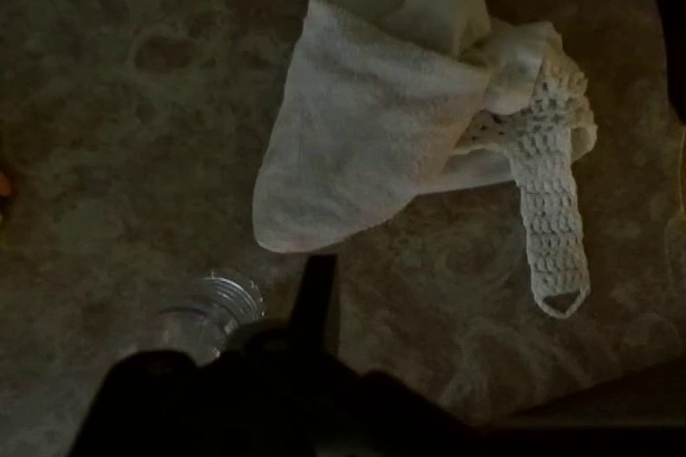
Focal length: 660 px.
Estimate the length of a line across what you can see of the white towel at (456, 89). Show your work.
Actual span: about 21.2 cm
Endpoints: (284, 91), (584, 88)
Span in the image = sqrt((584 - 284)^2 + (91 - 88)^2) = 300 px
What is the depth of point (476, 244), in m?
0.499
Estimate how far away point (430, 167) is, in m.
0.431
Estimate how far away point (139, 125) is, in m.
0.483
